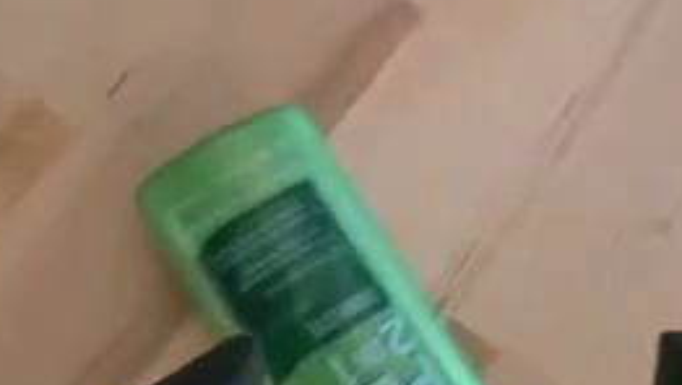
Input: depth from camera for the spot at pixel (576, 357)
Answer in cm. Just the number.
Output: 17.4
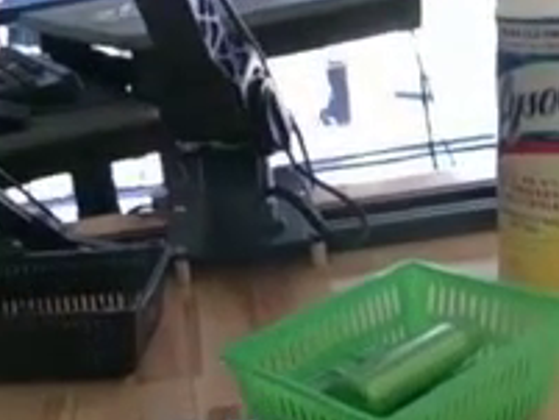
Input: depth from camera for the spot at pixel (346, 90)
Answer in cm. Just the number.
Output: 316.4
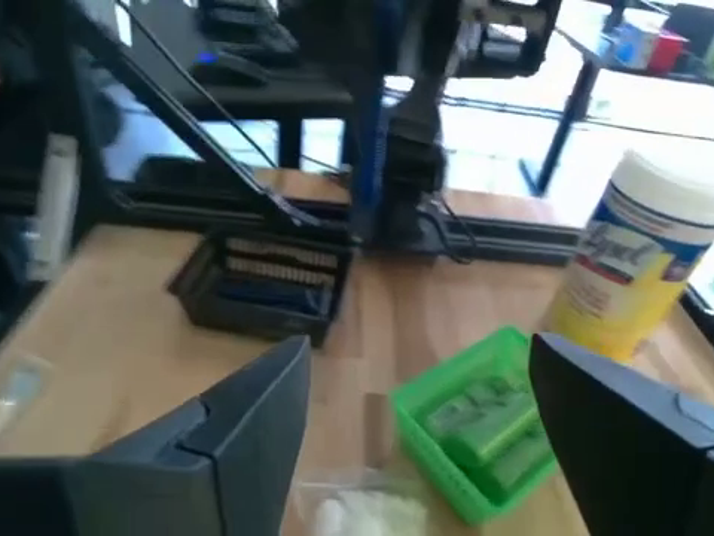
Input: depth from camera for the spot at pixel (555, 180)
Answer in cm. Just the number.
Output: 261.8
